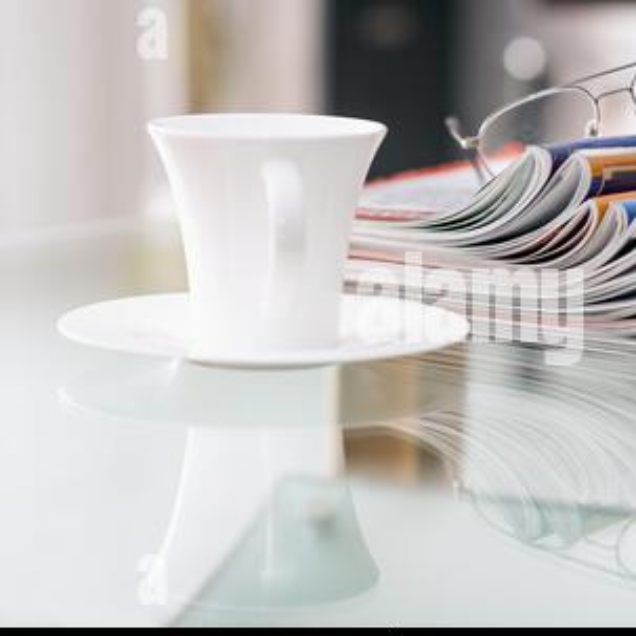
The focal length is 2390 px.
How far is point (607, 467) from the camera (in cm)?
76.6
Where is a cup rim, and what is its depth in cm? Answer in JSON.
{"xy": [263, 126], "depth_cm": 87.8}
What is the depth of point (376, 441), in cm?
78.0
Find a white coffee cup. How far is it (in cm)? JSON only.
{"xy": [265, 223], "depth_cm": 83.5}
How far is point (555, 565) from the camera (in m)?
0.689
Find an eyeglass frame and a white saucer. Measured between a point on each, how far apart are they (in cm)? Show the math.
Eyeglass frame: at (597, 99), depth ≈ 97.5 cm
White saucer: at (357, 332), depth ≈ 87.5 cm
Gap in the image plane ≈ 13.3 cm
Depth gap = 97.5 - 87.5 = 10.0 cm
Total distance = √(gap in the image plane² + depth gap²) = √(13.3² + 10.0²) = 16.6 cm
